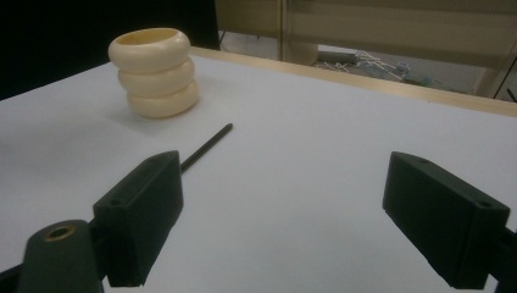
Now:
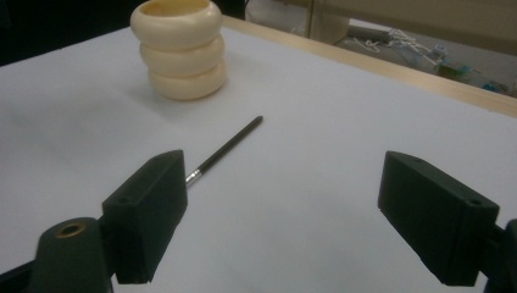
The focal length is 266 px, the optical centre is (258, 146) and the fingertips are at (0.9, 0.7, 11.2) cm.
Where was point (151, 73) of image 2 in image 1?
[130, 96]
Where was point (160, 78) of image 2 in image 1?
[138, 99]
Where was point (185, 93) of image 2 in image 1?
[162, 111]
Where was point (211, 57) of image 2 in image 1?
[183, 78]
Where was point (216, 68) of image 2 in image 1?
[188, 88]
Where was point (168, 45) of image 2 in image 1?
[143, 68]
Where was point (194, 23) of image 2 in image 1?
[165, 48]
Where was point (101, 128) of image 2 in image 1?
[85, 148]
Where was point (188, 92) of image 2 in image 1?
[164, 109]
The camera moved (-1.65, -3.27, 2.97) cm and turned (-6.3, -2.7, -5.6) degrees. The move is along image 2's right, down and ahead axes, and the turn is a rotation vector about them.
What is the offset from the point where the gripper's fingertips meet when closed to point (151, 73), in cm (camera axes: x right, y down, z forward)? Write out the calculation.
Same point in image 1: (130, 96)
Lens distortion: small
With the camera's turn undone = (130, 96) rotated by (6.3, 2.7, 5.6) degrees = (149, 54)
Disparity in y = 54 − 73 = -19 px
Pixels from centre = 54 − 146 = -92 px
Depth = (focal length × move down − pixels from centre × move ahead) ÷ disparity = (266 × (-3.27) − (-92) × 2.97) ÷ (-19) = (-869.82 − (-273.24)) ÷ (-19) = -596.58 ÷ (-19) = 31.4 cm
Right of the camera = (x − centre x) × depth ÷ focal length = (151 − 258) × 31.4 ÷ 266 = -12.6 cm
Down from the camera = (y − centre y) × depth ÷ focal length = (73 − 146) × 31.4 ÷ 266 = -8.6 cm
Offset = (right, down, depth) − fingertips = (-12.6, -8.6, 31.4) − (0.9, 0.7, 11.2) = (-13.5, -9.3, 20.2) cm
Between the fingers? no
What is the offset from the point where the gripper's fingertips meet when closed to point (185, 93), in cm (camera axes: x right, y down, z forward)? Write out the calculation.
Same point in image 1: (162, 111)
Lens distortion: small
With the camera's turn undone = (162, 111) rotated by (6.3, 2.7, 5.6) degrees = (179, 73)
Disparity in y = 73 − 93 = -20 px
Pixels from centre = 73 − 146 = -73 px
Depth = (focal length × move down − pixels from centre × move ahead) ÷ disparity = (266 × (-3.27) − (-73) × 2.97) ÷ (-20) = (-869.82 − (-216.81)) ÷ (-20) = -653.01 ÷ (-20) = 32.7 cm
Right of the camera = (x − centre x) × depth ÷ focal length = (185 − 258) × 32.7 ÷ 266 = -9.0 cm
Down from the camera = (y − centre y) × depth ÷ focal length = (93 − 146) × 32.7 ÷ 266 = -6.5 cm
Offset = (right, down, depth) − fingertips = (-9.0, -6.5, 32.7) − (0.9, 0.7, 11.2) = (-9.9, -7.2, 21.5) cm
Between the fingers? no
